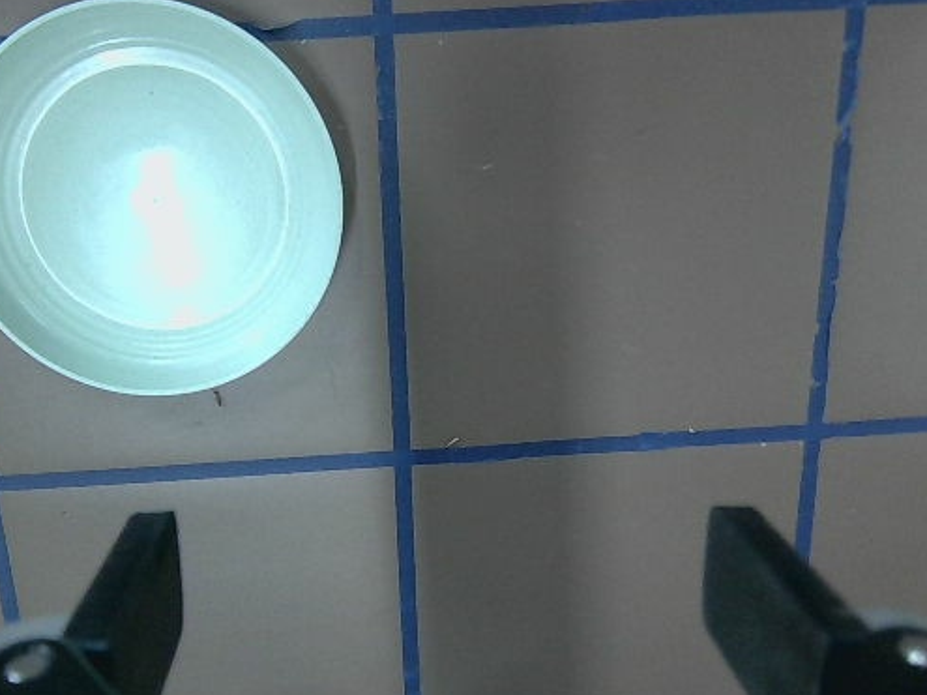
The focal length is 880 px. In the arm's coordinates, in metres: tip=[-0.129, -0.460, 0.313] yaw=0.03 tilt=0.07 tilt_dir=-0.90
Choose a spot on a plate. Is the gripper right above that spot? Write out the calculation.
Plate: at (141, 184)
Where the gripper would land: (386, 230)
Gap right in the image: about -0.125 m
Gap up in the image: about 0.028 m
Image right, in the arm's axes = (cos(yaw), sin(yaw)) = (cos(0.03), sin(0.03)) = (1.000, 0.030)
Image up, in the arm's axes = (-sin(yaw), cos(yaw)) = (-0.030, 1.000)
Move = gap right * image right + gap up * image up = -0.125 * (1.000, 0.030) + 0.028 * (-0.030, 1.000) = (-0.126, 0.024) m
Goal = tip + move = (-0.129, -0.460) + (-0.126, 0.024) = (-0.255, -0.436) m
Distance to move = sqrt((-0.126)^2 + 0.024^2) = 0.128 m
Lined up (within 0.02 m)? 0.128 >= 0.02, so no
